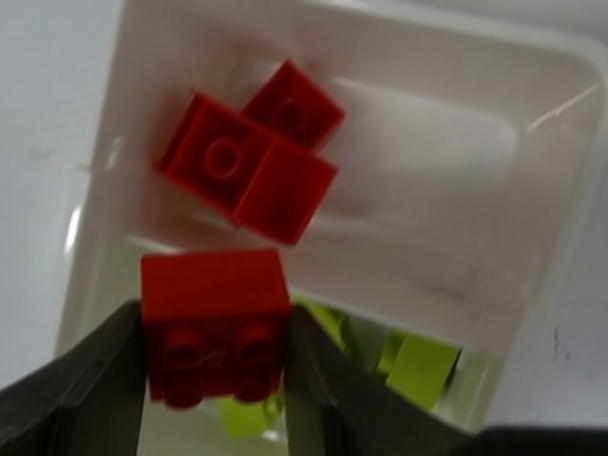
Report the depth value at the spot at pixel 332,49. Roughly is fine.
220 millimetres
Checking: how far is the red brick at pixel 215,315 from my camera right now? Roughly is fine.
126 millimetres
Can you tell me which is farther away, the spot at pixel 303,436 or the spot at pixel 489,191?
the spot at pixel 489,191
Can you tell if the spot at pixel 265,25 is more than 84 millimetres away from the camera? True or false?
true
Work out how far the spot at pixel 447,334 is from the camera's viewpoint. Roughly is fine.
198 millimetres
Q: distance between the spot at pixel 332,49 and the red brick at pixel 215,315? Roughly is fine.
127 millimetres
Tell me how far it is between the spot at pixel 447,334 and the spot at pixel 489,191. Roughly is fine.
79 millimetres
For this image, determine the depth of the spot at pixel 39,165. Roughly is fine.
294 millimetres
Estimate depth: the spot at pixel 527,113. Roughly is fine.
231 millimetres
